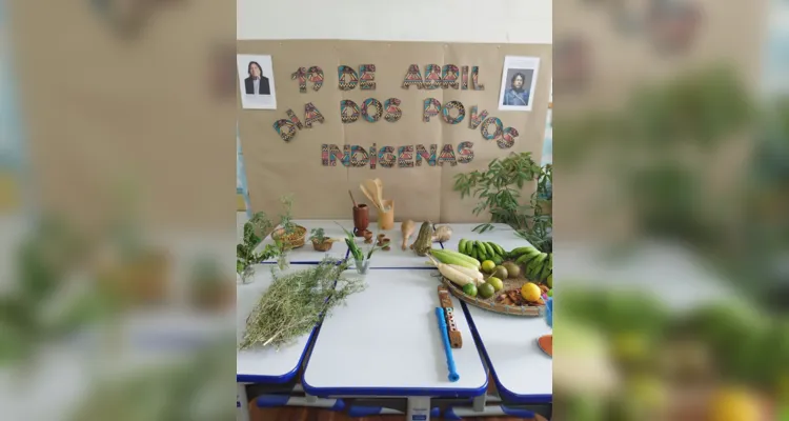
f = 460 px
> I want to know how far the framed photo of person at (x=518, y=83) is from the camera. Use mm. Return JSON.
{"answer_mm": 2991}
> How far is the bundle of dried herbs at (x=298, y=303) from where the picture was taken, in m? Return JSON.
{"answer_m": 1.676}
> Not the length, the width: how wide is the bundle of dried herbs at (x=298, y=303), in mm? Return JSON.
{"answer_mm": 248}
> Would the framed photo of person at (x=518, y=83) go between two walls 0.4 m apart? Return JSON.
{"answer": true}
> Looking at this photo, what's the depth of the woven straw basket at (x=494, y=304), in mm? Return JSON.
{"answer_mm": 1712}
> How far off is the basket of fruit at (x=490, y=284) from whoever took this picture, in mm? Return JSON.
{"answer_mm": 1833}
